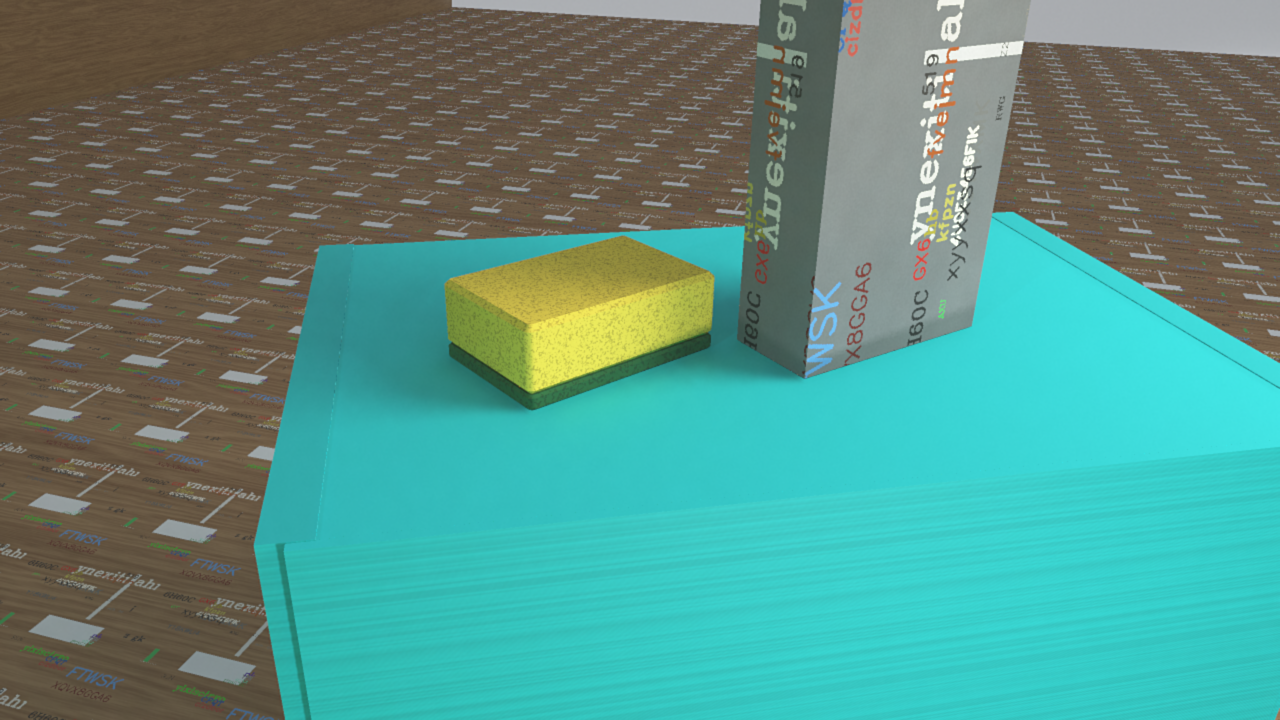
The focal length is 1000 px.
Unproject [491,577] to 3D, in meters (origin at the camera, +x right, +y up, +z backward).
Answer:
(-0.043, -0.063, -0.289)

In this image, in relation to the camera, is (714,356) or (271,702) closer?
(714,356)

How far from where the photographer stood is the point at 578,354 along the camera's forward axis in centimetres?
34.7

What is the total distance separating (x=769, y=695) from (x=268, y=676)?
67.6 cm

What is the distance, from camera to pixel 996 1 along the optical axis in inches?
13.74

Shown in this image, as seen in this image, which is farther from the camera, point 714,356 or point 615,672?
point 714,356

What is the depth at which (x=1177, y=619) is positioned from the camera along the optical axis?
0.36 meters

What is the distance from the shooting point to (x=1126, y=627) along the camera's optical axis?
0.36 m

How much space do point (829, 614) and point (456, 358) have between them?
6.39 inches

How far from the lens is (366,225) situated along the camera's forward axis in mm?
1976

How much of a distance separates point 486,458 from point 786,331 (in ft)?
0.41

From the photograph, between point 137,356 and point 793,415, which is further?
point 137,356

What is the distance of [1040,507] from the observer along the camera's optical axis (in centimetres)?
32.2

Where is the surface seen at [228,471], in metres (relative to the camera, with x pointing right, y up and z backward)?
(-0.480, -0.130, -1.169)

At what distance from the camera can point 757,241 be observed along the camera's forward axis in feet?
1.22

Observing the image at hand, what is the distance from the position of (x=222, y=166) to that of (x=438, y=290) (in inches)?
84.07

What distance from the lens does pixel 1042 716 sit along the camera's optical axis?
0.37 m
